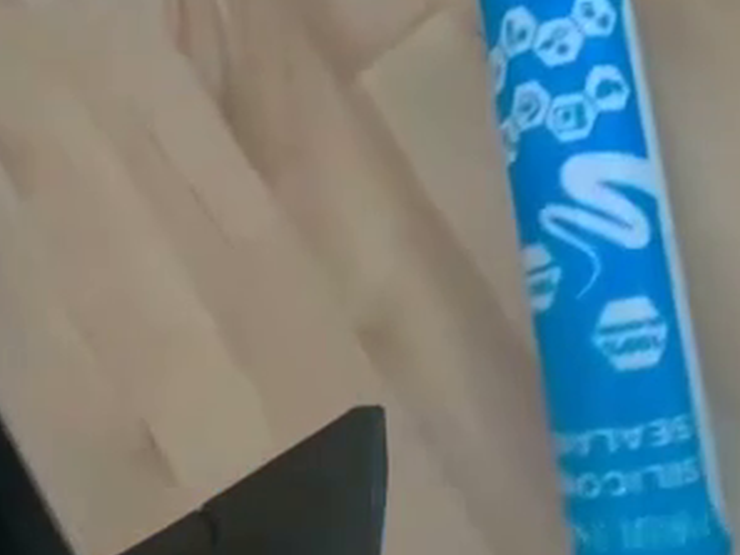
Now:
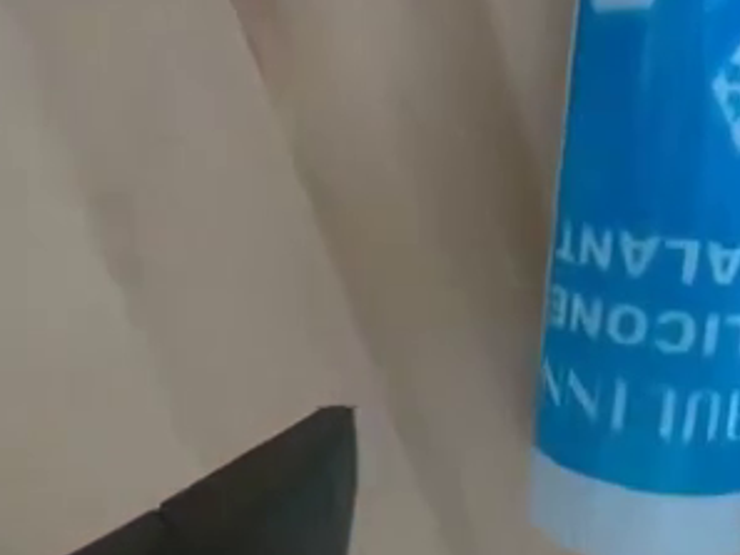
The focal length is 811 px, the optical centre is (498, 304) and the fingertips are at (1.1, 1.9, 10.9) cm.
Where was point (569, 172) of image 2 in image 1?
[543, 403]
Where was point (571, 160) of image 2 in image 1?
[549, 399]
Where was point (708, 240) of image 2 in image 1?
[617, 426]
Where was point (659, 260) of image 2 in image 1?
[593, 444]
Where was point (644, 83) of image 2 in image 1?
[557, 348]
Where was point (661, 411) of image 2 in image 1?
[622, 533]
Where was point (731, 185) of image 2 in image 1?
[621, 391]
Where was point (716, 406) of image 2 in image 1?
[657, 524]
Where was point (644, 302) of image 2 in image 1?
[594, 470]
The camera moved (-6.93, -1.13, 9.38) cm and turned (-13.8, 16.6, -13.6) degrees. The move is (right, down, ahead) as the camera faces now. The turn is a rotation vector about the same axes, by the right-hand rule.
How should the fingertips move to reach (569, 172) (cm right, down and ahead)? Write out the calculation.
In image 1: (543, 403)
Lens distortion: small
With the camera's turn undone = (543, 403) rotated by (13.8, -16.6, 13.6) degrees = (304, 187)
Disparity in x = 304 - 569 = -265 px
Pixels from centre = 304 - 498 = -194 px
Depth = (focal length * move right - pixels from centre * move ahead) / disparity = (811 * (-6.93) - (-194) * 9.38) / (-265) = (-5620.23 - (-1819.72)) / (-265) = -3800.51 / (-265) = 14.3 cm
Right of the camera = (x - centre x) * depth / focal length = (569 - 498) * 14.3 / 811 = 1.3 cm
Down from the camera = (y - centre y) * depth / focal length = (172 - 304) * 14.3 / 811 = -2.3 cm
From the fingertips = (right, down, depth) - fingertips = (1.3, -2.3, 14.3) - (1.1, 1.9, 10.9) = (0.2, -4.2, 3.4) cm
Would the fingertips close on that exact spot? no
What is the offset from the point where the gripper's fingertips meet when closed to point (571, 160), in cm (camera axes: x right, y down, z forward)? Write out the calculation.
In image 1: (549, 399)
Lens distortion: small
With the camera's turn undone = (549, 399) rotated by (13.8, -16.6, 13.6) degrees = (311, 184)
Disparity in x = 311 - 571 = -260 px
Pixels from centre = 311 - 498 = -187 px
Depth = (focal length * move right - pixels from centre * move ahead) / disparity = (811 * (-6.93) - (-187) * 9.38) / (-260) = (-5620.23 - (-1754.06)) / (-260) = -3866.17 / (-260) = 14.9 cm
Right of the camera = (x - centre x) * depth / focal length = (571 - 498) * 14.9 / 811 = 1.3 cm
Down from the camera = (y - centre y) * depth / focal length = (160 - 304) * 14.9 / 811 = -2.6 cm
From the fingertips = (right, down, depth) - fingertips = (1.3, -2.6, 14.9) - (1.1, 1.9, 10.9) = (0.2, -4.5, 4.0) cm
Would the fingertips close on that exact spot? no
